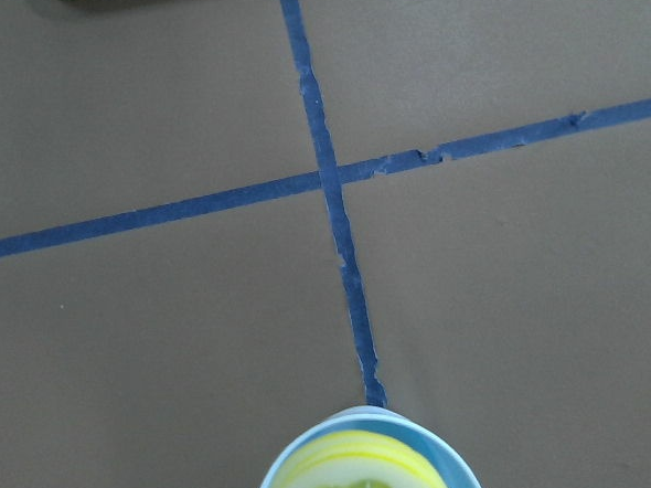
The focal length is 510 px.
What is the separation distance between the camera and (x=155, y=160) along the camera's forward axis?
0.903 ft

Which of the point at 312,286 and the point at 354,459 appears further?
the point at 312,286

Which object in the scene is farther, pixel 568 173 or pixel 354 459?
pixel 568 173

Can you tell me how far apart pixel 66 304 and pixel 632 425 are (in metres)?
0.29

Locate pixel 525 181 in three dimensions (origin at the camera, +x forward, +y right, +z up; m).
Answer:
(0.262, 0.102, 0.032)

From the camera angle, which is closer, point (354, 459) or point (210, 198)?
point (354, 459)

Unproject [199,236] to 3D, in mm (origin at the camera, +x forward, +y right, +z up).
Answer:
(268, -67, 4)

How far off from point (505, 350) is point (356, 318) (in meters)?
0.07

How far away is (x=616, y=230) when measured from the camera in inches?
10.08

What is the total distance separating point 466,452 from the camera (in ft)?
0.80

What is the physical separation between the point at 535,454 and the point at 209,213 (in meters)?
0.20

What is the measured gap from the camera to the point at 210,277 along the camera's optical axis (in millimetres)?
264

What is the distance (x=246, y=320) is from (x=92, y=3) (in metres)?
0.20

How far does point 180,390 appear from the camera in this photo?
0.26m

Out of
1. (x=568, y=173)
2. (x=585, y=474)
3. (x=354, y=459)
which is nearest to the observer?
(x=354, y=459)

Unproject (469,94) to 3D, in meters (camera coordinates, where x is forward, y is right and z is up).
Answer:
(0.271, 0.076, 0.079)

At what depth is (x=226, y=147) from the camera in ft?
0.90

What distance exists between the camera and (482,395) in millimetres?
248

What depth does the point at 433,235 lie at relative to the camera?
26.1 cm

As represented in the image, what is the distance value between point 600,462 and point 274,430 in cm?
15.5

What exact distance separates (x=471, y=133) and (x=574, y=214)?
66 millimetres

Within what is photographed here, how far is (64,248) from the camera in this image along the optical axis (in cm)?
27.1

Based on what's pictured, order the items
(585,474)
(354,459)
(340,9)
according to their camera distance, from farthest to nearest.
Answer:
1. (340,9)
2. (585,474)
3. (354,459)
